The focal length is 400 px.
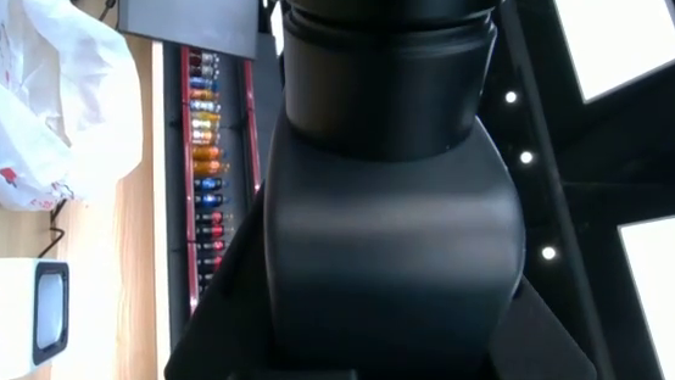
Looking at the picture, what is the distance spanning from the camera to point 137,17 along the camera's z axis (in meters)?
0.76

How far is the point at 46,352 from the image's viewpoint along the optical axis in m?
0.35

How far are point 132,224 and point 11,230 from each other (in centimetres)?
27.7

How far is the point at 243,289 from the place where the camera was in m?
0.08

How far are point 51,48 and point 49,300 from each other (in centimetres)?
38.9

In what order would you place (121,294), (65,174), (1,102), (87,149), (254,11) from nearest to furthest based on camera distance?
(1,102) < (65,174) < (87,149) < (121,294) < (254,11)

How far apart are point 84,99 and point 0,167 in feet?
0.84

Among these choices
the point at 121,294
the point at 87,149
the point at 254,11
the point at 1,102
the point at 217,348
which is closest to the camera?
the point at 217,348

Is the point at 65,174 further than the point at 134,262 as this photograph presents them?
No

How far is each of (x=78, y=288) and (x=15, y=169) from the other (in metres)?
0.37

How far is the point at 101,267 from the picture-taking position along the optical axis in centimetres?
71.0

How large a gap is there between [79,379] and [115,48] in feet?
1.78

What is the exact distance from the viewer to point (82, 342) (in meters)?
0.66

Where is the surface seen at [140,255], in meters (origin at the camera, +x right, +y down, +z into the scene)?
(-0.370, 0.123, 0.741)

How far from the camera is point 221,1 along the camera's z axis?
0.88m

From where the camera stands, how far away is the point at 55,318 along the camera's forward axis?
0.38 metres

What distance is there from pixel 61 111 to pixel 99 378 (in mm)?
443

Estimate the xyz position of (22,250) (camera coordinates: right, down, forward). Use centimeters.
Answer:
(-41.7, 8.0, 51.6)

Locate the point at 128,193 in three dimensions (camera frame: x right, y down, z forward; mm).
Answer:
(-406, 6, 766)

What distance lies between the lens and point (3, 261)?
313mm

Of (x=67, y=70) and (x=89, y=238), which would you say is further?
(x=89, y=238)

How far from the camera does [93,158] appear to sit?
55.9 centimetres

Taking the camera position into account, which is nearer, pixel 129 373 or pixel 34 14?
pixel 34 14
